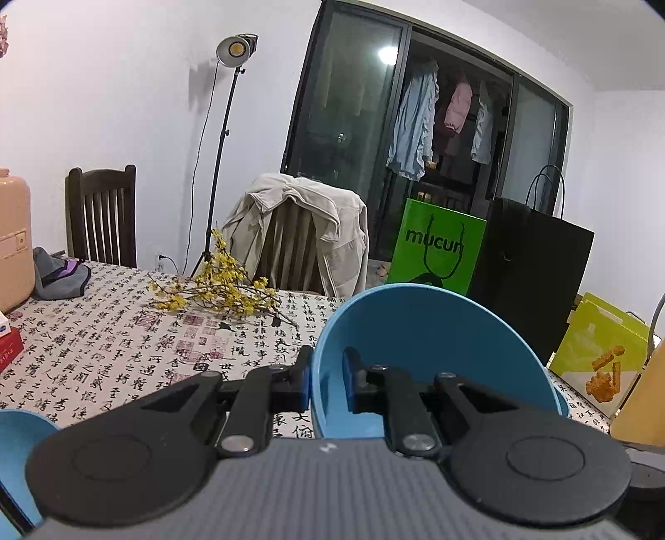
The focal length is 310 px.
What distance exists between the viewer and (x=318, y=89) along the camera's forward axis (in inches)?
73.62

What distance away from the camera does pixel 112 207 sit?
926 millimetres

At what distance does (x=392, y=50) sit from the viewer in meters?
1.799

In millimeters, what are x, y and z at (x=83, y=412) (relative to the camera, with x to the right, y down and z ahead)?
(-292, 162, 256)

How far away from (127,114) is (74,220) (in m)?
0.502

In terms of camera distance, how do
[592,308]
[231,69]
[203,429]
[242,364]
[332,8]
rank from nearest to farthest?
[203,429], [242,364], [592,308], [231,69], [332,8]

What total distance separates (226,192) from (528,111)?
2.562 m

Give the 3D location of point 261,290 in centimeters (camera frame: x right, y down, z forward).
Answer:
(-13.8, 2.7, 61.5)

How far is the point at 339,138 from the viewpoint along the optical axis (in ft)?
6.630

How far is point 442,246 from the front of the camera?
628mm

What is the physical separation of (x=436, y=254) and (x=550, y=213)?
255.2cm

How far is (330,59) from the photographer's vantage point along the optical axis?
5.910ft

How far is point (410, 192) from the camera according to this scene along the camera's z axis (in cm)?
291.7

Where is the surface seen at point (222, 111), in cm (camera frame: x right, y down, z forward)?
(-62.5, -95.7, 154.9)

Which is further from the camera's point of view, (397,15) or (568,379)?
(397,15)

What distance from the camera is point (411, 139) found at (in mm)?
2522

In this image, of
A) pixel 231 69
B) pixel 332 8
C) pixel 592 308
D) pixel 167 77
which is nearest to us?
pixel 592 308

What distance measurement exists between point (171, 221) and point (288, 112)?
3.220ft

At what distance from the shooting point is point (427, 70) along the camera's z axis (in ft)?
7.576

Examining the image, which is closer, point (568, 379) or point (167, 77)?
point (568, 379)

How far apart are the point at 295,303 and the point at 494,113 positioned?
122.17 inches

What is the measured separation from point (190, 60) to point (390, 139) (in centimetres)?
142.5

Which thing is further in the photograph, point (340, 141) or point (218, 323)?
point (340, 141)
